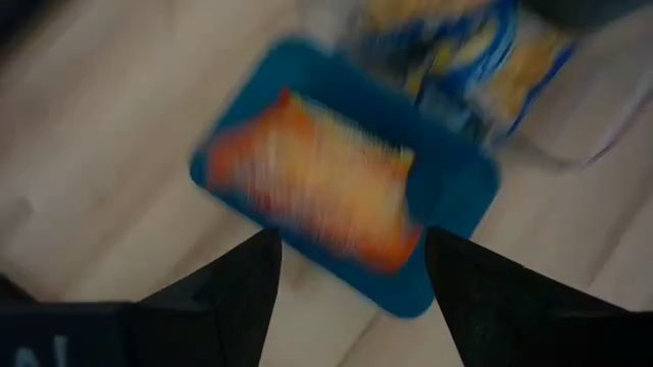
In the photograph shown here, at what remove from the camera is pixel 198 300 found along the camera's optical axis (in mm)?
60

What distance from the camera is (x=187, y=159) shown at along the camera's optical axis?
0.264 m

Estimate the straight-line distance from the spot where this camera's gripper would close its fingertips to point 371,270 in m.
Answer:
0.101

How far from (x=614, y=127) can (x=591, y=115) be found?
0.024m

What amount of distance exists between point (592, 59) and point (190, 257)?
1.285ft

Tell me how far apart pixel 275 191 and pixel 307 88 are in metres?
0.078

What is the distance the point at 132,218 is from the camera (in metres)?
0.258

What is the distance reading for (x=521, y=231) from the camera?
0.281 metres

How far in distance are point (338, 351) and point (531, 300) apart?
9.14 inches

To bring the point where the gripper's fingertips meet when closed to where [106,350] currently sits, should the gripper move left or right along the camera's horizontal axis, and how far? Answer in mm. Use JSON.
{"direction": "left", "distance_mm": 34}

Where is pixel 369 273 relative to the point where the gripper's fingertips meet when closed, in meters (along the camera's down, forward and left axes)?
(0.035, 0.095, -0.015)

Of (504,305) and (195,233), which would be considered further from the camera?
(195,233)

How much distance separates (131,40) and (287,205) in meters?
0.204

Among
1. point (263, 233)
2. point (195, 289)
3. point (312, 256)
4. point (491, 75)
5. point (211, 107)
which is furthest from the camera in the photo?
point (211, 107)

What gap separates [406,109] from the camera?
0.221 metres

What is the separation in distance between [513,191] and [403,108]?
13.7 centimetres

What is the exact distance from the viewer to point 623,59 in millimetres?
301

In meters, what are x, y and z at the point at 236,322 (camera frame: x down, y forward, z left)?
(0.028, 0.067, 0.019)

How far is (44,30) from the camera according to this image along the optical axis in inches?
10.39

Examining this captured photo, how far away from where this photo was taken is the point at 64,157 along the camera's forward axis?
0.257 meters

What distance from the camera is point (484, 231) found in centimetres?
27.8

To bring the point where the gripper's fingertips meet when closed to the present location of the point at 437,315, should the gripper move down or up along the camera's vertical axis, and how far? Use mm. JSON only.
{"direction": "down", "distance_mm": 87}

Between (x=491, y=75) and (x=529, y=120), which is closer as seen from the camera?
(x=491, y=75)

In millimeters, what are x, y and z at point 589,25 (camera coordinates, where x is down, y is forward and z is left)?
(-143, 290, -231)

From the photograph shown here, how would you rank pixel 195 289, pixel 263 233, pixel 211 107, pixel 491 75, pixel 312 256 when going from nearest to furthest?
pixel 195 289
pixel 263 233
pixel 312 256
pixel 491 75
pixel 211 107

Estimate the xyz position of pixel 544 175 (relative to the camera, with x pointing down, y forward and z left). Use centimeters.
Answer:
(-0.9, 28.6, -18.8)

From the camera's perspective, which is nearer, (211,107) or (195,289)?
(195,289)
